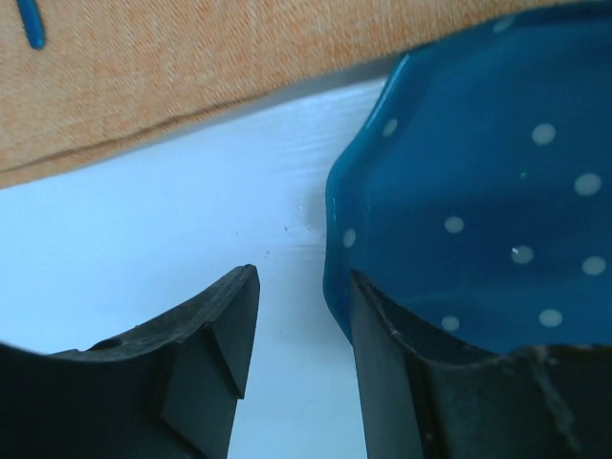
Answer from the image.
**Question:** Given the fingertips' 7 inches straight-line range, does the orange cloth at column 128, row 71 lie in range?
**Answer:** Yes

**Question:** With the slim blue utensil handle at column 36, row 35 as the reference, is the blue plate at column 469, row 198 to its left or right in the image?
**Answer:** Right

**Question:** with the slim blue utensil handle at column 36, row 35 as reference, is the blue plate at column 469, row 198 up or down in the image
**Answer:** Down

